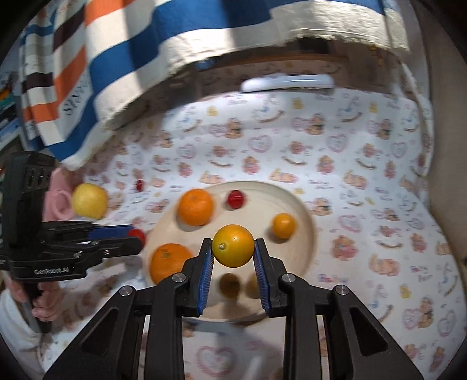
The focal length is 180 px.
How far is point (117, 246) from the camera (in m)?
0.134
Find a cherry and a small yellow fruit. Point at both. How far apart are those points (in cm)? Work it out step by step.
Cherry: at (235, 199), depth ≈ 24.0 cm
Small yellow fruit: at (232, 243), depth ≈ 10.4 cm
Offset across the image ≈ 2.4 cm
Depth offset = 24.0 - 10.4 = 13.6 cm
Distance = √(offset across the image² + depth offset²) = √(2.4² + 13.6²) = 13.8 cm
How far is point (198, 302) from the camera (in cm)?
6.6
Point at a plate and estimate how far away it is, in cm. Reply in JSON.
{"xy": [266, 199], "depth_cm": 24.2}
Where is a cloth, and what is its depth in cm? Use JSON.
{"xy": [352, 153], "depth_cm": 24.5}
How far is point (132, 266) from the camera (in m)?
0.203
